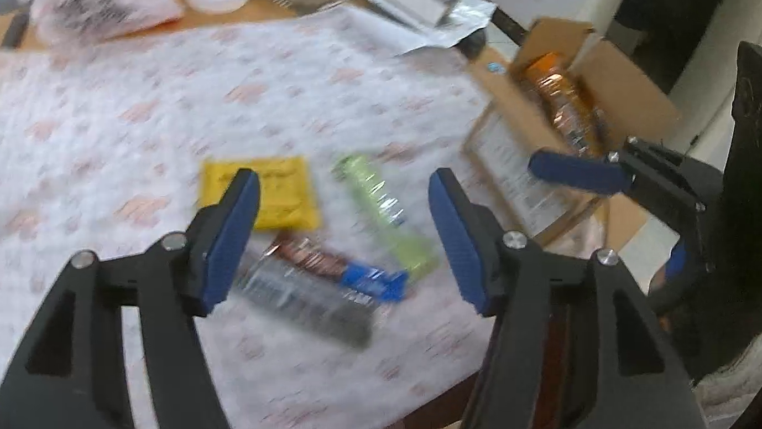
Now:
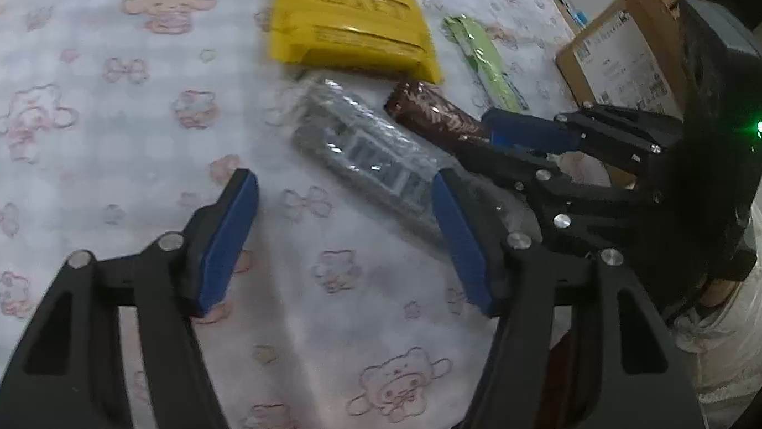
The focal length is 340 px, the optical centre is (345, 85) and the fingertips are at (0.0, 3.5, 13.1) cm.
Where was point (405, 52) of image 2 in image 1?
[286, 213]
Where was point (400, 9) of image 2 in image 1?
[285, 178]
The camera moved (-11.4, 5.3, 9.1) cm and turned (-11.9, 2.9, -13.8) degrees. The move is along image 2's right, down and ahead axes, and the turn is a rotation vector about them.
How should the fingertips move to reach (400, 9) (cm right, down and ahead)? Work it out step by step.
Match in image 1: (285, 178)
Lens distortion: small
With the camera's turn undone = (285, 178) rotated by (11.9, -2.9, 13.8) degrees = (257, 88)
Parallax in x = 257 - 400 = -143 px
Pixels from centre = 257 - 345 = -88 px
Depth = (focal length * move right - pixels from centre * move ahead) / parallax = (340 * (-11.4) - (-88) * 9.1) / (-143) = (-3876 - (-800.8)) / (-143) = -3075.2 / (-143) = 21.5 cm
Right of the camera: about 3.6 cm
Down from the camera: about -5.0 cm
From the fingertips = (right, down, depth) - fingertips = (3.6, -5.0, 21.5) - (0.0, 3.5, 13.1) = (3.6, -8.5, 8.4) cm
Between the fingers? no
